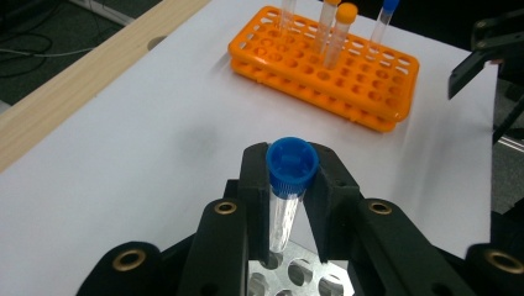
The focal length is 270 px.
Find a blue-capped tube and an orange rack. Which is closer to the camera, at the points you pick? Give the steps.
Blue-capped tube: at (292, 158), depth ≈ 9.5 cm
Orange rack: at (362, 90), depth ≈ 33.3 cm
Depths: 9.5 < 33.3
Answer: blue-capped tube
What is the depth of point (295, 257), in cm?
19.6
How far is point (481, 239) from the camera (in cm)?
29.1
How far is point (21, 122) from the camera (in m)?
0.35
